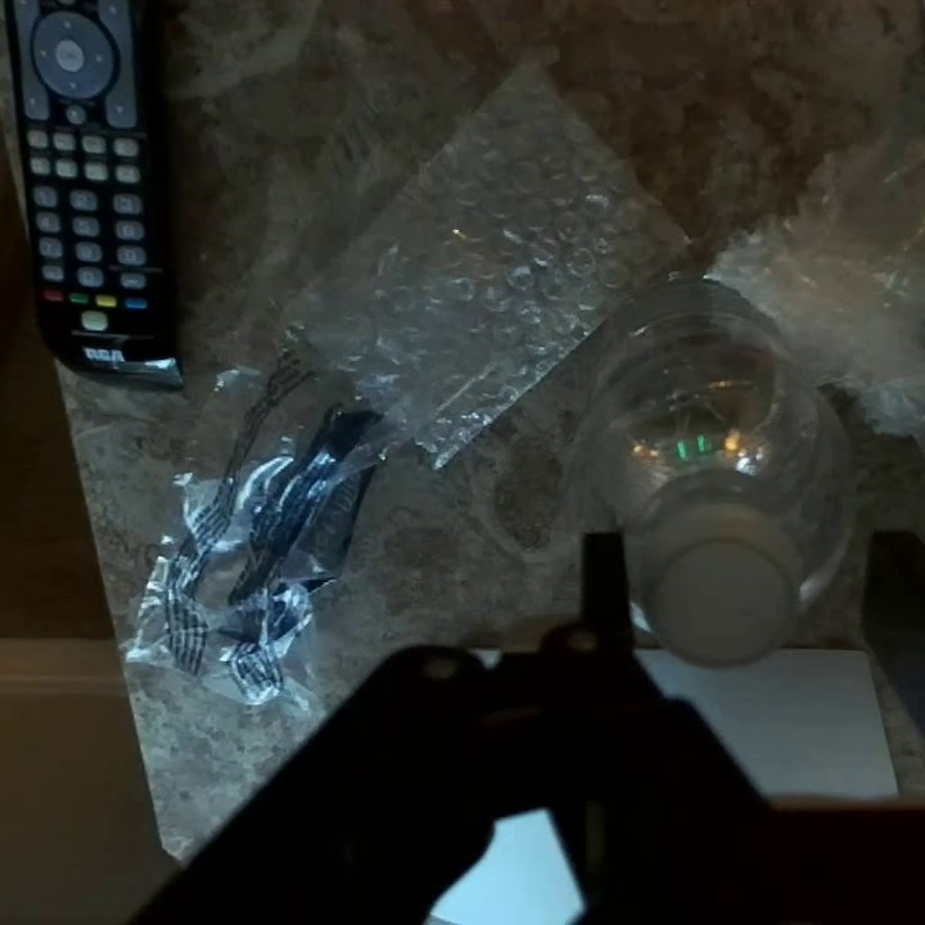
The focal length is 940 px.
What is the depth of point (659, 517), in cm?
17.8
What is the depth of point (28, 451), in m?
1.02
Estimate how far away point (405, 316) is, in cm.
34.4
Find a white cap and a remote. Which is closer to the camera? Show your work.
White cap: pixel (723, 600), depth ~ 16.4 cm
Remote: pixel (91, 194), depth ~ 31.8 cm
Comparison: 16.4 < 31.8
Answer: white cap
